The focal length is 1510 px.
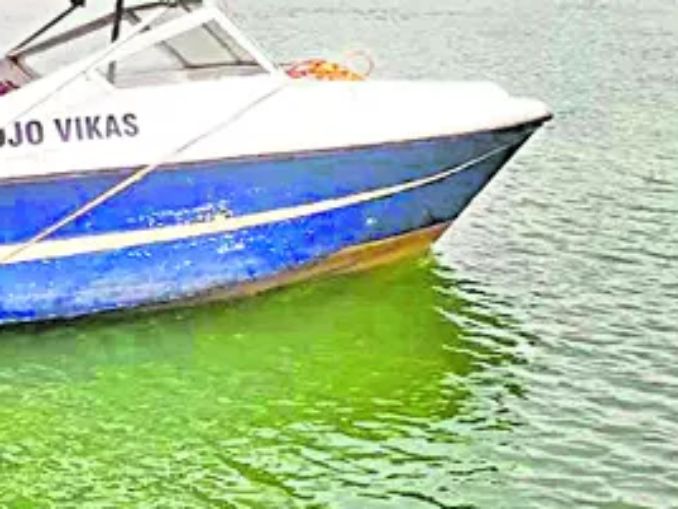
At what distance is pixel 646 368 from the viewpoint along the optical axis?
30.7 ft

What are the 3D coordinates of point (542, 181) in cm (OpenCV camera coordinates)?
(187, -69, 1433)

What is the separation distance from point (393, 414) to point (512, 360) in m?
1.18

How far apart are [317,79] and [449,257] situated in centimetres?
241

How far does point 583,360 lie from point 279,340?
6.06 feet

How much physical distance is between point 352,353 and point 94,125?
7.04 feet

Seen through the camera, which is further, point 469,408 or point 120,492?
point 469,408

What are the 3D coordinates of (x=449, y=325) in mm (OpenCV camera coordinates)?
(712, 462, 10094)

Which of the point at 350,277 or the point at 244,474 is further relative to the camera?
the point at 350,277

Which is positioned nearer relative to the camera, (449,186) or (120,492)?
(120,492)

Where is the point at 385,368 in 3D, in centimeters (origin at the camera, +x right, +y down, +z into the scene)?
(28, 69, 928)

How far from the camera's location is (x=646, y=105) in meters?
19.0

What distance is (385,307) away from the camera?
1029 cm

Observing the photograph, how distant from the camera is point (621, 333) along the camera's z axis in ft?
32.7

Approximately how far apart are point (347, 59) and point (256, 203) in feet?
4.97

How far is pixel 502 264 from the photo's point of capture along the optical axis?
37.7ft

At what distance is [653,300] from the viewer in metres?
10.7

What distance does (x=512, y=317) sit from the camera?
10.3m

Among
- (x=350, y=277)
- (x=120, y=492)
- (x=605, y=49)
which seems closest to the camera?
(x=120, y=492)

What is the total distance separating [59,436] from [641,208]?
6.79 meters

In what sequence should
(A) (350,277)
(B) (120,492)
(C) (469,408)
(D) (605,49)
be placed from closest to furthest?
(B) (120,492) → (C) (469,408) → (A) (350,277) → (D) (605,49)

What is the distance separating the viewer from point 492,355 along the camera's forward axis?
955 cm

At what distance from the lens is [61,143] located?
347 inches
